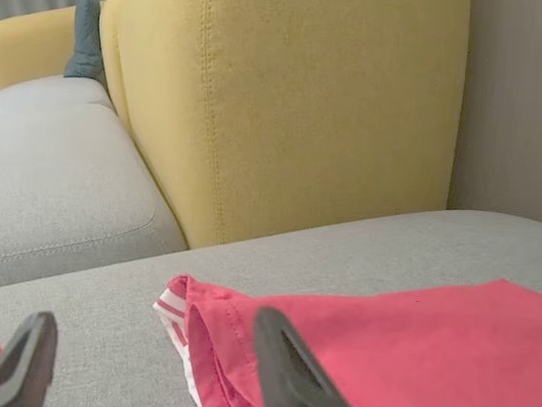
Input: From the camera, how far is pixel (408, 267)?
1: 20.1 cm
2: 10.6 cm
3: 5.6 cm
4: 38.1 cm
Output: 4
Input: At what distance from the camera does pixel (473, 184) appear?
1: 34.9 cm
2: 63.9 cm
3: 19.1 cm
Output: 2
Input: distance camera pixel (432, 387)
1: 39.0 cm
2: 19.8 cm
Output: 2
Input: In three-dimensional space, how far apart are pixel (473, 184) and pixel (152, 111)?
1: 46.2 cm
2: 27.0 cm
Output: 1
